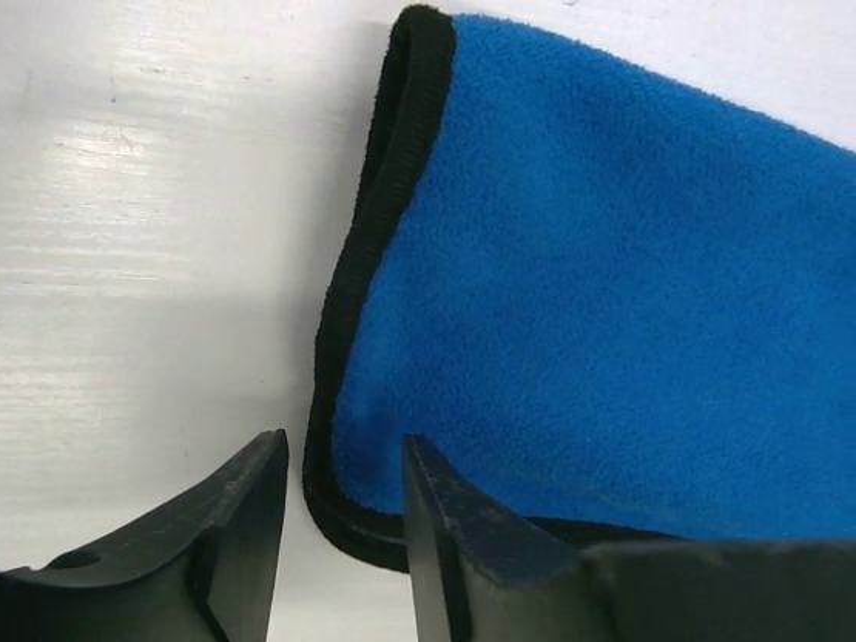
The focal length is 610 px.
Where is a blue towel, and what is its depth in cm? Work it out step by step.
Position in the image: (594, 289)
Edge pixels: (579, 43), (579, 520)
Size in pixels = 520 - 43 = 477 px
Real size ≈ 12.9 cm
Distance from the camera = focal length · real size / size in pixels = 610 · 12.9 / 477 = 16.5 cm
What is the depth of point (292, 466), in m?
0.167
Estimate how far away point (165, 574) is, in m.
0.066
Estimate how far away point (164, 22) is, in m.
0.127
